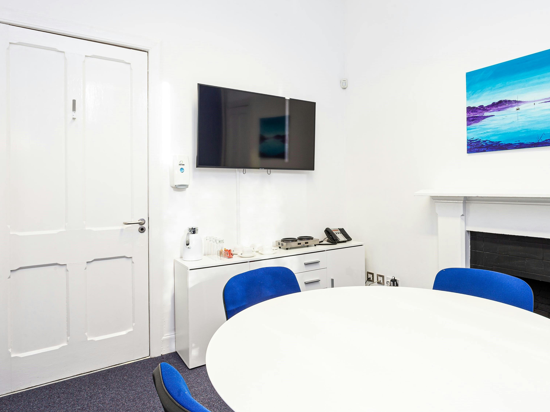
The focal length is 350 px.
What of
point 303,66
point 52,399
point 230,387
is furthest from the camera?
point 303,66

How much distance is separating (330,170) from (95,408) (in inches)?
108

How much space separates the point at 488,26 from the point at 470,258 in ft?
5.87

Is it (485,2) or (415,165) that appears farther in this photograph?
(415,165)

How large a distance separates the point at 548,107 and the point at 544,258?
101cm

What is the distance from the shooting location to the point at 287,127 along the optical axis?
11.1ft

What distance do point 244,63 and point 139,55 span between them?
889mm

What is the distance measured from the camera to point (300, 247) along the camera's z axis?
10.8ft

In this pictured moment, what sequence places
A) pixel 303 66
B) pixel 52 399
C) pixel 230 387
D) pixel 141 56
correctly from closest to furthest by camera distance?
pixel 230 387, pixel 52 399, pixel 141 56, pixel 303 66

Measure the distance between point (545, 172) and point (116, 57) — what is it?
312 cm

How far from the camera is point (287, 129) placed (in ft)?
11.1

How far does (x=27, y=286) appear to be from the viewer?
2528mm

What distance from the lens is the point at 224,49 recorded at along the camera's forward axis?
3154 mm

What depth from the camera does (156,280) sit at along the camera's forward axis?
2895mm

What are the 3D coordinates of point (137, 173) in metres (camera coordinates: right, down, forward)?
(-1.03, -0.25, 2.81)

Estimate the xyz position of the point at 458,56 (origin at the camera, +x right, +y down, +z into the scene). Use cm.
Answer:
(148, -121, 269)

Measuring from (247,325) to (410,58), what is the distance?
281 centimetres

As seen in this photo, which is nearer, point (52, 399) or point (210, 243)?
point (52, 399)

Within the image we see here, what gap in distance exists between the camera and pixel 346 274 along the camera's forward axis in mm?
3420

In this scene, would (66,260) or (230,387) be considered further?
(66,260)

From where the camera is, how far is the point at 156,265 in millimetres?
2886

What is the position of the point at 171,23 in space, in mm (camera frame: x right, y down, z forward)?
(-823, -1479, 2911)

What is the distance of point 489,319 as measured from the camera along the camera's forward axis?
1355 millimetres
